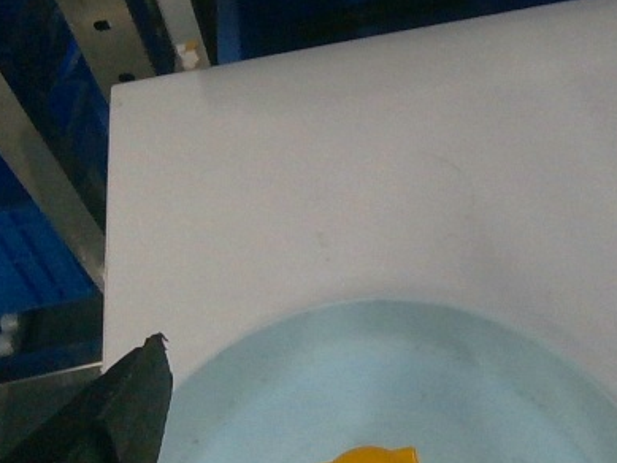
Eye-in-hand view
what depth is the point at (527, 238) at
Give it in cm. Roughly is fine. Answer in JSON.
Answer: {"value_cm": 27}
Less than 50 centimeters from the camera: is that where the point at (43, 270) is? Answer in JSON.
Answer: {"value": false}
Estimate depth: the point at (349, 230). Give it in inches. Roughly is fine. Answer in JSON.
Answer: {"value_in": 11}
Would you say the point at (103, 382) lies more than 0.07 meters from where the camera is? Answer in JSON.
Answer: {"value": true}
